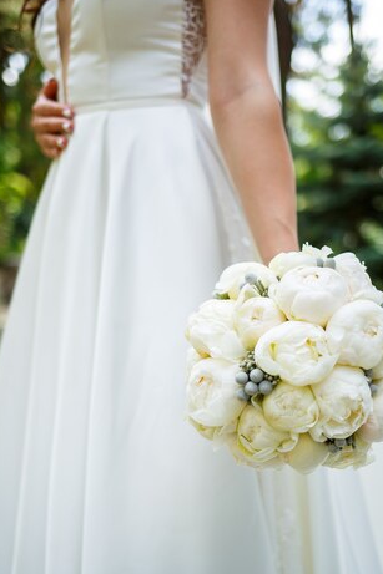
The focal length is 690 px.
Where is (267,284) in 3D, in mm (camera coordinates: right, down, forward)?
(112, -4, 1019)

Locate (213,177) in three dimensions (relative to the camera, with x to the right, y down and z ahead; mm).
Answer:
(49, -238, 1509)

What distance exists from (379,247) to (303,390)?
5107mm

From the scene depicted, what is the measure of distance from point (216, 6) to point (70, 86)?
419 millimetres

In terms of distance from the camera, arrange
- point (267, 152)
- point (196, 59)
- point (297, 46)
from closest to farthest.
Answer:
point (267, 152) < point (196, 59) < point (297, 46)

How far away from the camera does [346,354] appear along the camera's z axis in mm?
915

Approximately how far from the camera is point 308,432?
94 cm

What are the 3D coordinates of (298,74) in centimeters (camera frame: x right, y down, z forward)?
(201, -399, 1307)

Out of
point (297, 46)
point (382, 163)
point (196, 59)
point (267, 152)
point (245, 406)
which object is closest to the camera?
point (245, 406)

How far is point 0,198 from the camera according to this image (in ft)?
54.8

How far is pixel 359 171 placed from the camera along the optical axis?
290 inches

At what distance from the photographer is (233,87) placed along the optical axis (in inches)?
52.2

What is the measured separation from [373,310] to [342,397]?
13 centimetres

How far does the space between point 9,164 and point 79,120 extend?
53.7 feet

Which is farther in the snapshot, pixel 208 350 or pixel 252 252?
pixel 252 252

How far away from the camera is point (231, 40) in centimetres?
132

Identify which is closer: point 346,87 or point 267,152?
point 267,152

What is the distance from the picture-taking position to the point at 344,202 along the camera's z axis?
7256 millimetres

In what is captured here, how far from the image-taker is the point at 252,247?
1491 mm

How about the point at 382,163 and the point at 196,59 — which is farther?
the point at 382,163

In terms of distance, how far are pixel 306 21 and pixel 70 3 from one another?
34.7 feet

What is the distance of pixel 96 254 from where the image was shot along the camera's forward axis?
149 centimetres

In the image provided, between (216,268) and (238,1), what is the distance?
0.51 m
